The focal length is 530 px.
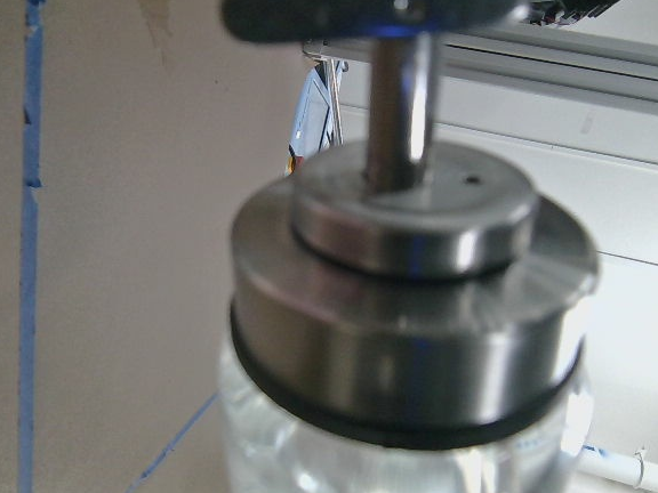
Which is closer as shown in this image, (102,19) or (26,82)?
(26,82)

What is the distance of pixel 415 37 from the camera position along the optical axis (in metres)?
0.203

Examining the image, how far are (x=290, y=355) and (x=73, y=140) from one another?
153mm

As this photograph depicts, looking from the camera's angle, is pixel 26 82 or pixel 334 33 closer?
pixel 334 33

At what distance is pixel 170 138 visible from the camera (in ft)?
1.163

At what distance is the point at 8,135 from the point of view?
0.222 metres

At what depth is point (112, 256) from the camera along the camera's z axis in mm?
320

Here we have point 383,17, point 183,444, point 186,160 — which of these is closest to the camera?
point 383,17

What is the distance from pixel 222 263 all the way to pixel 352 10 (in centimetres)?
34.6

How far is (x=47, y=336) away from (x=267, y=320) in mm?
129

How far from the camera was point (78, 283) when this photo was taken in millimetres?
294

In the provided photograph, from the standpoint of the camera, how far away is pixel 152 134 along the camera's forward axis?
0.331m

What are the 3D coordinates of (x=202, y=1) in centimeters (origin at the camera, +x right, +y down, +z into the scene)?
(-8.5, -16.4, 35.3)

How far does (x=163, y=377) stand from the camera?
43.4cm

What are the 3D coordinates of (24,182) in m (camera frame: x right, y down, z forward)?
(-0.138, -0.029, 0.238)

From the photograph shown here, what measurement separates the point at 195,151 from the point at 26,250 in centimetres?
16.9

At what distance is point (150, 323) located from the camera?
389 mm

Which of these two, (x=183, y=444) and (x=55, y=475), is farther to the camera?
(x=183, y=444)

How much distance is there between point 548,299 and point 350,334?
11.6 cm

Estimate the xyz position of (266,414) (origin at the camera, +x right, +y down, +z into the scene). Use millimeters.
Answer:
(-29, 79, 247)

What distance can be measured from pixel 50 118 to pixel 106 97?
0.042m

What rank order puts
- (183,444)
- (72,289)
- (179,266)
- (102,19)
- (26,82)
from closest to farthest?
(26,82) < (102,19) < (72,289) < (179,266) < (183,444)

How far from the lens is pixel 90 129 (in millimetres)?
273
